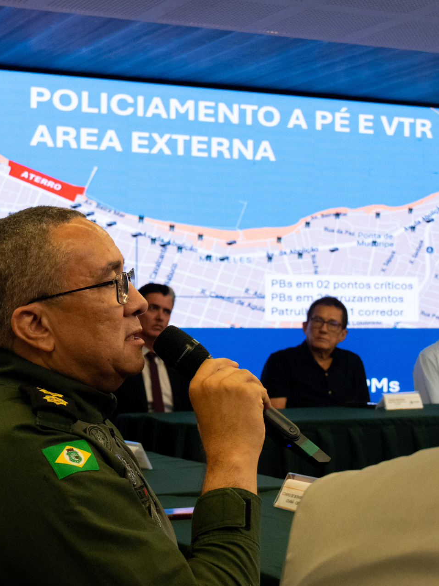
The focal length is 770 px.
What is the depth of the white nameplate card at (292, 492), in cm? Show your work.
Opposite edges: (302, 474), (287, 509)
True size ~ 8.9 cm
Size in the image = sqrt((302 - 287)**2 + (509 - 474)**2) = 38 px
Distance from the camera = focal length * true size / size in the image = 770 * 8.9 / 38 = 180.3 cm
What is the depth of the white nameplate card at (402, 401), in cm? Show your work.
Opposite edges: (376, 405), (422, 403)
True size ~ 25.1 cm
Size in the image = sqrt((422 - 376)**2 + (405 - 403)**2) = 46 px
Distance from the camera = focal length * true size / size in the image = 770 * 25.1 / 46 = 420.2 cm
